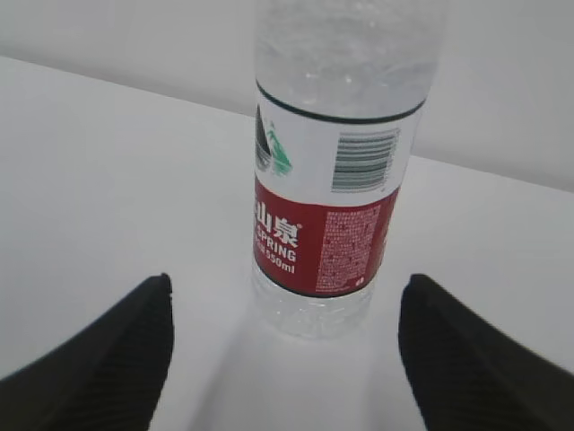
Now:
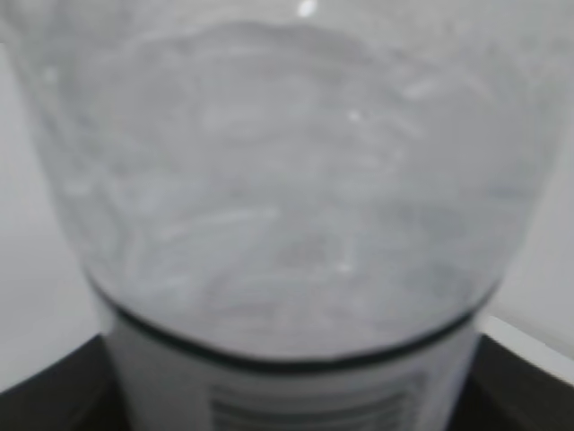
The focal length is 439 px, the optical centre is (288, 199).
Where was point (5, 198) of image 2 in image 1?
out of view
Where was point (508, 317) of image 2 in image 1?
[466, 161]
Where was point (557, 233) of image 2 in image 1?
[500, 42]
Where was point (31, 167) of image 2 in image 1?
out of view
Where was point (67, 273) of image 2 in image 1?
out of view
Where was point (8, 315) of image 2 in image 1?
out of view
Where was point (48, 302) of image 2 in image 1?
out of view
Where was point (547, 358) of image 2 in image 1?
[516, 188]
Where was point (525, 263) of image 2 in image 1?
[472, 91]
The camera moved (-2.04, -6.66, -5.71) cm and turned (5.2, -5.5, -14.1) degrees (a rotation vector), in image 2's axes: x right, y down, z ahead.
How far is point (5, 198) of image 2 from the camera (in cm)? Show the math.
Match in image 1: out of view, so can't triangulate
Depth ≈ 39.6 cm
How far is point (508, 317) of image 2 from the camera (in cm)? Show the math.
Match in image 1: (466, 161)
Lens distortion: small
Without the rotation = (466, 161) rotated by (-5.2, 5.5, 14.1) degrees = (516, 252)
Disparity in y = 252 - 317 = -65 px
Pixels from centre = 252 - 199 = 53 px
Depth = (focal length · move down - pixels from centre · move ahead) / disparity = (439 · (-6.66) - 53 · (-5.71)) / (-65) = (-2923.74 - (-302.63)) / (-65) = -2621.11 / (-65) = 40.3 cm
